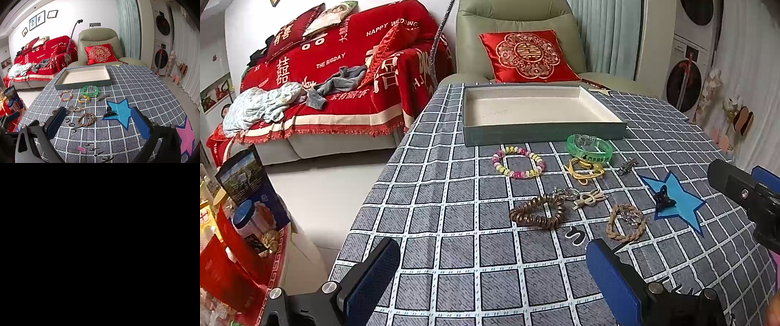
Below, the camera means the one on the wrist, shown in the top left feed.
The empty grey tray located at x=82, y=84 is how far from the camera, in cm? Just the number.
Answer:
36.5
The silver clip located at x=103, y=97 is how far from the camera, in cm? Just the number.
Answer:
30.7
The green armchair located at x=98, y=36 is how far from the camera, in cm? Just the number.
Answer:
114.2
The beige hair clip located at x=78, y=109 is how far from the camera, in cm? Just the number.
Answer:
26.6
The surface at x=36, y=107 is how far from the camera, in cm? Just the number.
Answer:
27.6
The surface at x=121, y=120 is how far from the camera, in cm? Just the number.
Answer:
22.0
